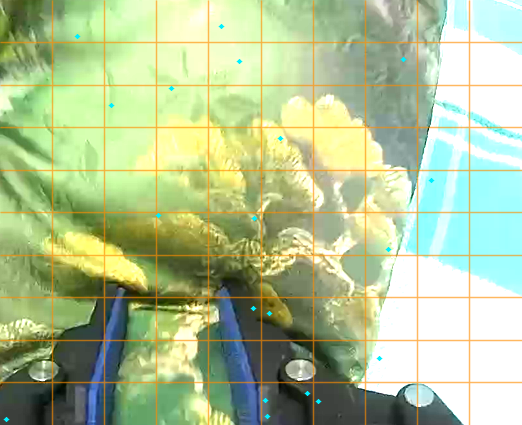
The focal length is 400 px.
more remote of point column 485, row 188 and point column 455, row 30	Point column 455, row 30.
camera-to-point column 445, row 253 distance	16 centimetres.
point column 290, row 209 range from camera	11 centimetres.
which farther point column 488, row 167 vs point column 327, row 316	Point column 488, row 167.
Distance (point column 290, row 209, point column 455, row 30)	20 centimetres.
